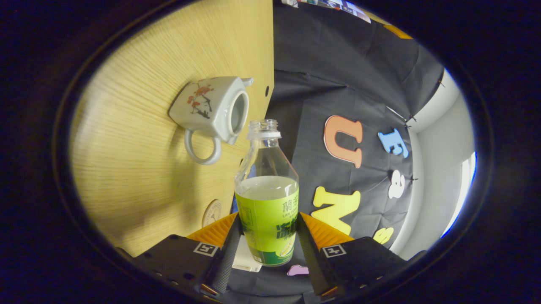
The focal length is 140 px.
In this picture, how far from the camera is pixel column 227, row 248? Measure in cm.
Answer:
6.8 centimeters, roughly.
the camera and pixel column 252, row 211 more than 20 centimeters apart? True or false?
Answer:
false
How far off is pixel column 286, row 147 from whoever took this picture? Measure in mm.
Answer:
It's 651 millimeters away.
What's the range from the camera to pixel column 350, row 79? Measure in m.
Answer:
That's 0.649 meters.
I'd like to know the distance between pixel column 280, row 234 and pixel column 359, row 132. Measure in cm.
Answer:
Roughly 87.2 centimeters in a straight line.
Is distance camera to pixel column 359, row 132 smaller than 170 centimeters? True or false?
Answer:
true
